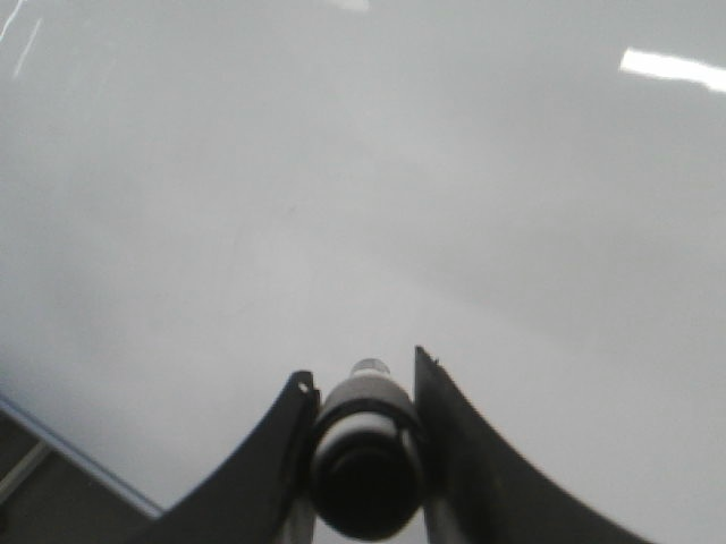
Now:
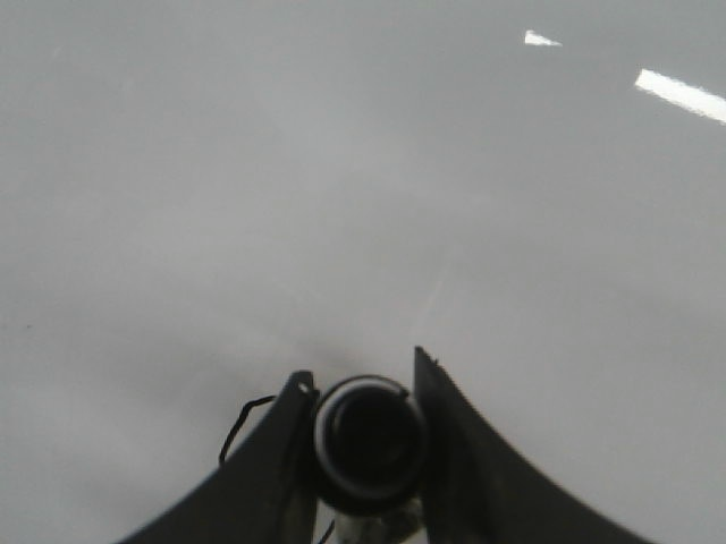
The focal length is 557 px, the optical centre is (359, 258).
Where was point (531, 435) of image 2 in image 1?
[689, 243]
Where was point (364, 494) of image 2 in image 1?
on the gripper
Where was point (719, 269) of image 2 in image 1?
out of view
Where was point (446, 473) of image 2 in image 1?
on the gripper
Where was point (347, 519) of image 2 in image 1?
on the gripper
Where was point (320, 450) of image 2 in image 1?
on the gripper
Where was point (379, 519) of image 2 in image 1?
on the gripper
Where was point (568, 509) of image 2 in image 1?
on the gripper
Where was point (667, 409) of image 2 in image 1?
out of view
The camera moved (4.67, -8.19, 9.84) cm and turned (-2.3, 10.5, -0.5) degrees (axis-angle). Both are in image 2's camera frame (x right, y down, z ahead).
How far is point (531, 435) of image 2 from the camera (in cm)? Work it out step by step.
In image 1: (689, 243)
Lens distortion: small
Corrected for the turn = (689, 243) rotated by (2.3, -10.5, 0.5) degrees = (564, 225)
Disparity in y = 225 − 435 = -210 px
Pixels from centre = 225 − 258 = -33 px
Depth = (focal length × move down − pixels from centre × move ahead) / disparity = (557 × (-8.19) − (-33) × 9.84) / (-210) = (-4561.83 − (-324.72)) / (-210) = -4237.11 / (-210) = 20.2 cm
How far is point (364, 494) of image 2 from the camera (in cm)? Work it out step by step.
In image 1: it moves with the camera, so can't triangulate
Depth by eye ≈ 7.8 cm
